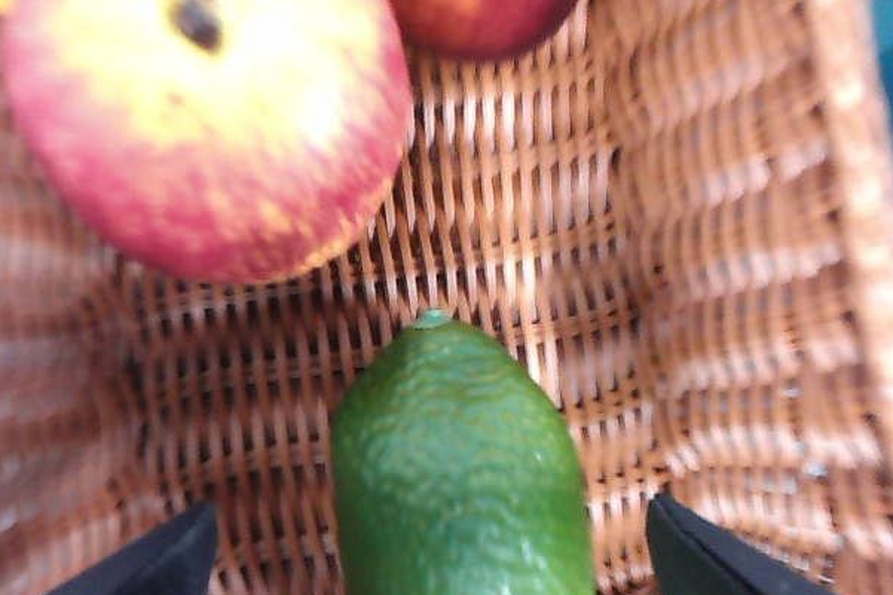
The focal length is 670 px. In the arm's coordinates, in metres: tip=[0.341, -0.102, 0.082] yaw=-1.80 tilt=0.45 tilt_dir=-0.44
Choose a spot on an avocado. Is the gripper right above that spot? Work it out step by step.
Avocado: at (461, 516)
Going straight down, the gripper lands at: (440, 517)
Offset right in the picture ≈ 0.004 m
Offset up in the picture ≈ 0.001 m
Picture right, in the arm's axes = (cos(yaw), sin(yaw)) = (cos(-1.80), sin(-1.80)) = (-0.227, -0.974)
Picture up, in the arm's axes = (-sin(yaw), cos(yaw)) = (0.974, -0.227)
Move = offset right * picture right + offset up * picture up = 0.004 * (-0.227, -0.974) + 0.001 * (0.974, -0.227) = (0.000, -0.004) m
New position = tip + move = (0.341, -0.102) + (0.000, -0.004) = (0.341, -0.106) m
Length of the move = sqrt(0.000^2 + (-0.004)^2) = 0.004 m
Lined up (within 0.02 m)? 0.004 < 0.02, so yes
